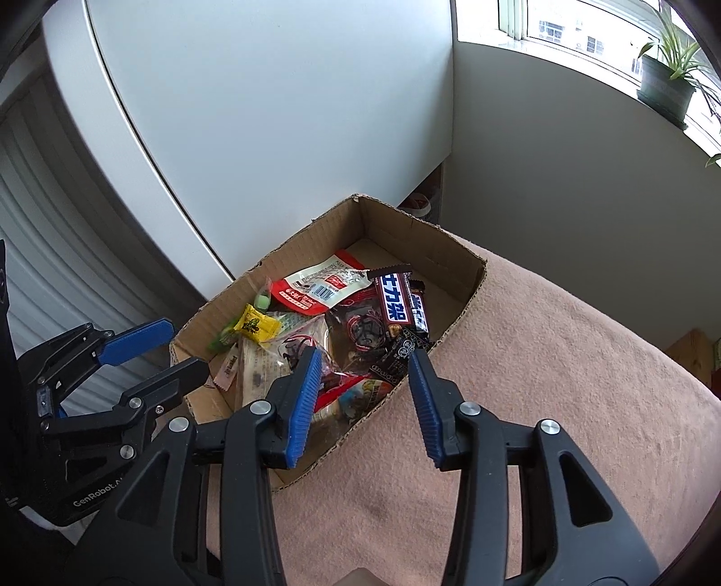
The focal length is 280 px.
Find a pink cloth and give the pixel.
<563, 360>

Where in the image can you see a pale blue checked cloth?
not in view

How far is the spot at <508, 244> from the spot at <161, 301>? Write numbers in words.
eighty-five centimetres

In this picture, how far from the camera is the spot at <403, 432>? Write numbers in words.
twenty centimetres

